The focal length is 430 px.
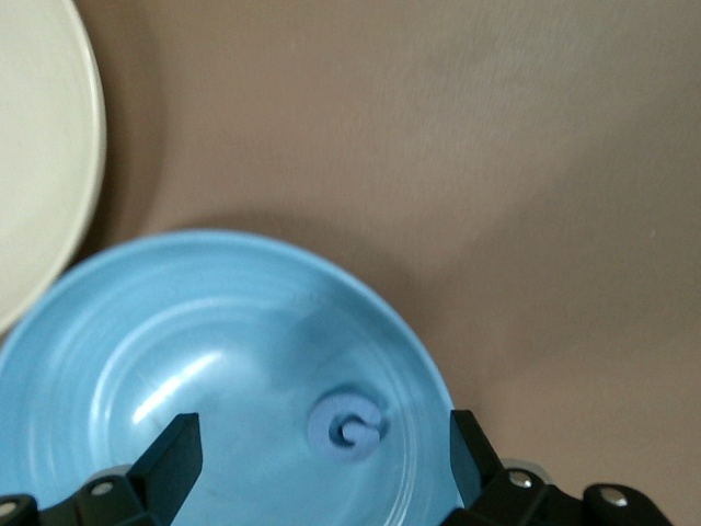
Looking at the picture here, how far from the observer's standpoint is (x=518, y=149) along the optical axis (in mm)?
176

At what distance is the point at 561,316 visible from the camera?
0.599 feet

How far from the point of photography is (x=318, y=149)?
0.180 m

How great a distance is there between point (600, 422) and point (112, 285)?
219 millimetres

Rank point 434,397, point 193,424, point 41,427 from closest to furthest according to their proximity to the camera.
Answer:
point 193,424 → point 434,397 → point 41,427

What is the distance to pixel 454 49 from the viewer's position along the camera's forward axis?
0.566ft

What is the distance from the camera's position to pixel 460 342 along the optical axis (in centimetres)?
18.6

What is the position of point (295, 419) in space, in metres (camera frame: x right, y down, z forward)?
(-0.026, 0.069, 0.189)

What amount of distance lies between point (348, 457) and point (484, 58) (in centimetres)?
17.6

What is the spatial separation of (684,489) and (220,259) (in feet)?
0.746

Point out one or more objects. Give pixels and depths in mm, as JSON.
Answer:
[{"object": "blue plate", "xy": [165, 330], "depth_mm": 187}]

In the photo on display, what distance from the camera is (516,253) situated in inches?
7.11

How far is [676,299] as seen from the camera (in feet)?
0.589

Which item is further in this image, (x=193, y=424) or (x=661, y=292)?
(x=661, y=292)

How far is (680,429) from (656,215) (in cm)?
9.5

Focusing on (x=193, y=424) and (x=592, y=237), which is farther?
(x=592, y=237)

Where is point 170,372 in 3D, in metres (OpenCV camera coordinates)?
(-0.082, 0.048, 0.190)

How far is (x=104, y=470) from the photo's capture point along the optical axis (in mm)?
190
